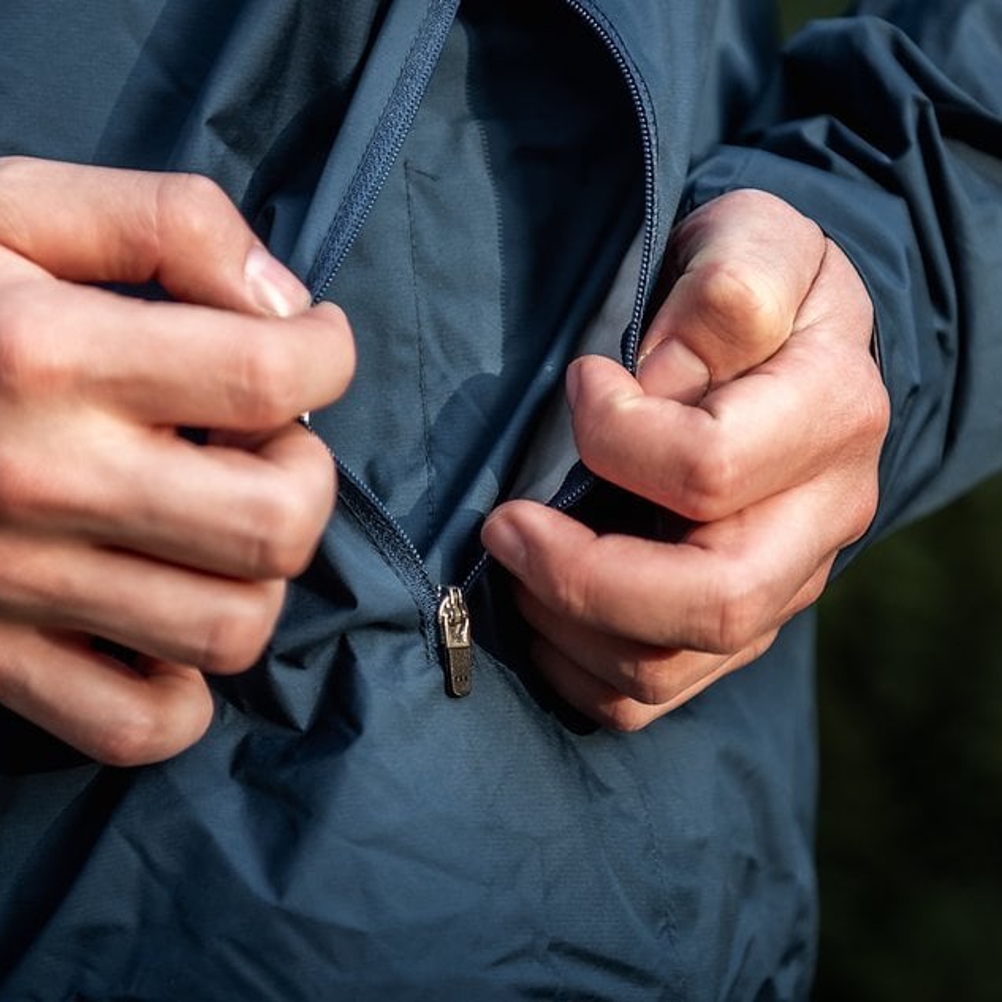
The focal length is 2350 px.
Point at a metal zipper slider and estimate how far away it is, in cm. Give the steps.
Pixel: (456, 641)
Opposite edges: (450, 588), (459, 695)
Apparent size = √((459 − 450)² + (695 − 588)²) = 107 px
Actual size ≈ 2.0 cm
Depth = focal length × actual size / apparent size = 2350 × 2.0 / 107 = 43.9 cm
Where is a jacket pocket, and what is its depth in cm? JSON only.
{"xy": [475, 242], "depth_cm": 44.5}
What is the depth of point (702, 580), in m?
0.40
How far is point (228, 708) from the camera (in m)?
0.42
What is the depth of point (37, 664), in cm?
38.7
